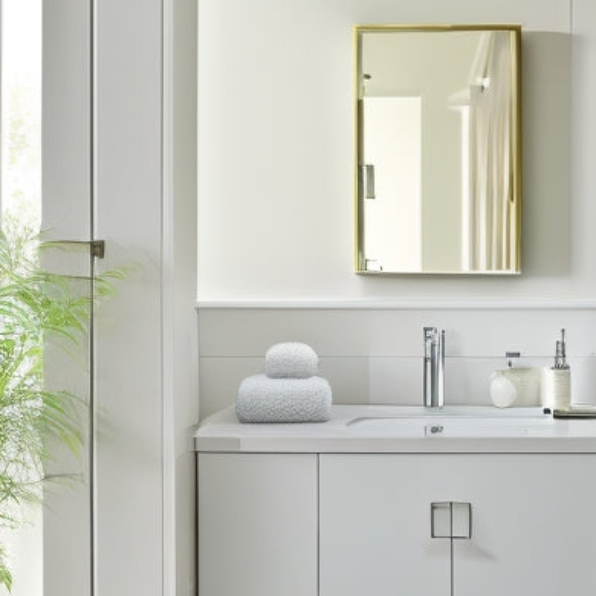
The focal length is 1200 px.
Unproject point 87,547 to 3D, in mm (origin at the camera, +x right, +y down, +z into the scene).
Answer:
(-440, 526, 2568)

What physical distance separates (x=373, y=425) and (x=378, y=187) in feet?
1.92

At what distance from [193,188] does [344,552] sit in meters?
0.89

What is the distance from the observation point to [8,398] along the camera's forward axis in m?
2.27

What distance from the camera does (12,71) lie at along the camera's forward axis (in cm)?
265

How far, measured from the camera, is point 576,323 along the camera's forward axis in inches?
111

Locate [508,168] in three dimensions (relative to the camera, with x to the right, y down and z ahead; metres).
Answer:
(0.50, -0.31, 2.85)

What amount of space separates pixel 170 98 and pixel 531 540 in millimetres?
1192

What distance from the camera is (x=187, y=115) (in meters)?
2.70

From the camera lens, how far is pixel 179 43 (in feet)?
8.61

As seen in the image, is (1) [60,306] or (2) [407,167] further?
(2) [407,167]

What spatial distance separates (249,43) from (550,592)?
57.6 inches

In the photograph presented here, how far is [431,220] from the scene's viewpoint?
286 centimetres

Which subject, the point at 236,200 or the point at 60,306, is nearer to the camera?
the point at 60,306

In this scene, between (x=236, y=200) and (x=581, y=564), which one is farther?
(x=236, y=200)

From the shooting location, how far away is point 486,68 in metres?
2.84

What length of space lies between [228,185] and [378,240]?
1.27ft

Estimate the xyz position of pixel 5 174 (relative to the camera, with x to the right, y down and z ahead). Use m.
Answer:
(-0.62, -0.26, 2.66)

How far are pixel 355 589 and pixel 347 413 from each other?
0.46 meters

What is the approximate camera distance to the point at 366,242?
2.88 m

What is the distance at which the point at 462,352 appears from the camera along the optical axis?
2.86 m
